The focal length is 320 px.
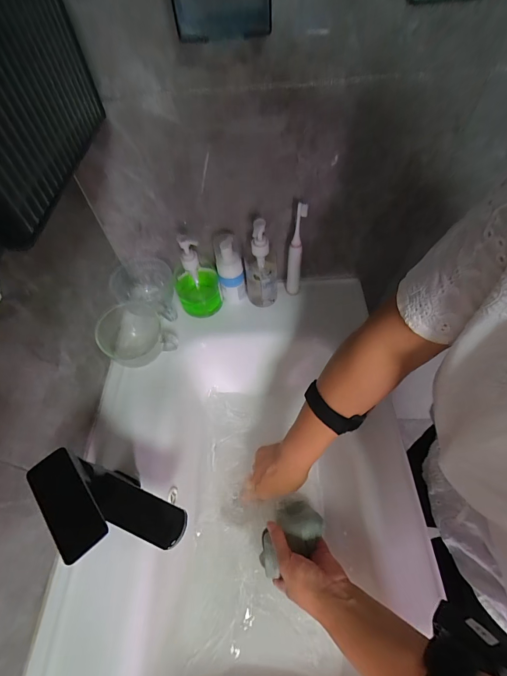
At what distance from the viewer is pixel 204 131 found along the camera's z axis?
453 mm

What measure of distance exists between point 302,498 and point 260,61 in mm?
616

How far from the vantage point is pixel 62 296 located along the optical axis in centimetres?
44.3

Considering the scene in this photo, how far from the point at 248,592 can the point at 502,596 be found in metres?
0.316

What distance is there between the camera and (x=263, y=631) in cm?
43.9

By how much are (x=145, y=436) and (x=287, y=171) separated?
0.498 metres

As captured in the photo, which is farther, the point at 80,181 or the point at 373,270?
the point at 373,270

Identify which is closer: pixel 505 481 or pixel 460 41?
pixel 505 481

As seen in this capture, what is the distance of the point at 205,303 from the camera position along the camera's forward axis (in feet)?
2.012

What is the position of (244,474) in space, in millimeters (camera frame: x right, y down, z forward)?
(-16, 245, 571)

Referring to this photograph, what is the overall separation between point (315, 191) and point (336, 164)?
0.050 m

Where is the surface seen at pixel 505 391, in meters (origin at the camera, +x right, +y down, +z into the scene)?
(0.182, 0.039, 0.230)

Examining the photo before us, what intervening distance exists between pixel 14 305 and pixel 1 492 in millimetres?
200

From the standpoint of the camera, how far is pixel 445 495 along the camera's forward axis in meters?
0.410

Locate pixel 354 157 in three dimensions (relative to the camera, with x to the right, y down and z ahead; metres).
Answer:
(0.149, -0.267, 0.472)

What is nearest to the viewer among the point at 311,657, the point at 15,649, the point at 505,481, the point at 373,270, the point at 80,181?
the point at 505,481

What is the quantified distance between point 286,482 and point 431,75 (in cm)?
56.9

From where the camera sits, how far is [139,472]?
1.547 feet

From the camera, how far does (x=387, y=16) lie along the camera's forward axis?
14.31 inches

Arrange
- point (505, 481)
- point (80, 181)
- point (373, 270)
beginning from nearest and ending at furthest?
1. point (505, 481)
2. point (80, 181)
3. point (373, 270)

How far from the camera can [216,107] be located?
42.3 cm

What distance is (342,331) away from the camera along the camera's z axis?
0.623m

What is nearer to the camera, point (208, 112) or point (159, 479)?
point (208, 112)
